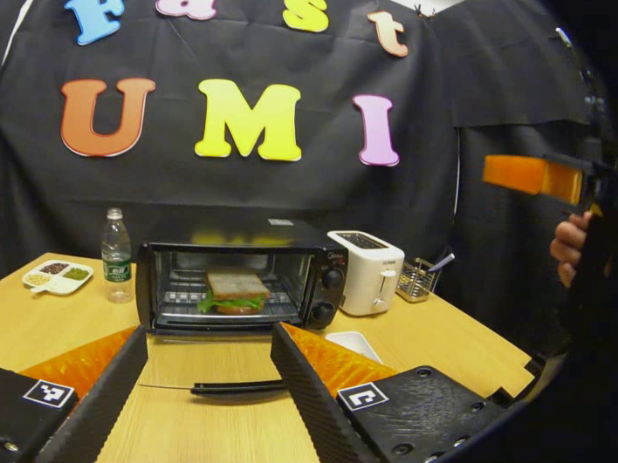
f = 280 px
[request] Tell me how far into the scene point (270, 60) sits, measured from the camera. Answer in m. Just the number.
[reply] 0.800
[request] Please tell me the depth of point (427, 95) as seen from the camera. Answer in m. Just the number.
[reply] 0.955
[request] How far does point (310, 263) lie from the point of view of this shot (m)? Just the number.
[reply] 0.461
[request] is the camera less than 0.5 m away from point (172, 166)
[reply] no
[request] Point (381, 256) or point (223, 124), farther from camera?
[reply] point (223, 124)
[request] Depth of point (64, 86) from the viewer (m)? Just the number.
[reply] 0.512
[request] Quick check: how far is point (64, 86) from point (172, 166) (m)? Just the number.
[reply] 0.511
